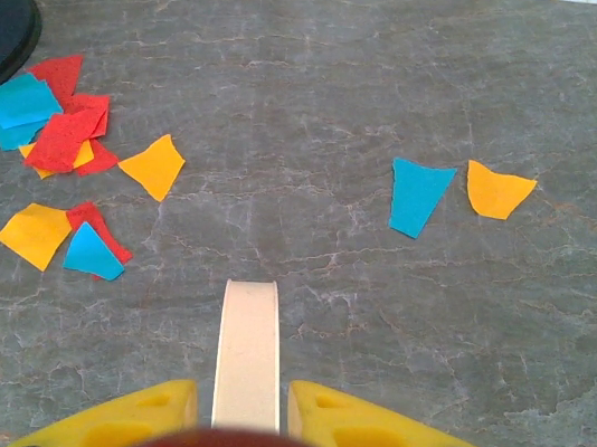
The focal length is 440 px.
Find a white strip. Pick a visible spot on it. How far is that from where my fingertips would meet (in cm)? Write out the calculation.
Where the fingertips would meet: pixel (245, 400), depth: about 9.3 cm
White strip: pixel (245, 402), depth: about 14.8 cm
Forward = object depth - fingertip depth = 14.8 - 9.3 = 5.5 cm
Right of the fingertips: about 0.0 cm
Down from the fingertips: about 2.1 cm
Distance = sqrt(forward^2 + right^2 + down^2) = sqrt(5.5^2 + 0.0^2 + 2.1^2) = 5.9 cm
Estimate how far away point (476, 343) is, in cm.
27.6
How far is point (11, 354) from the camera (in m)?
0.29
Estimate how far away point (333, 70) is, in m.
0.41
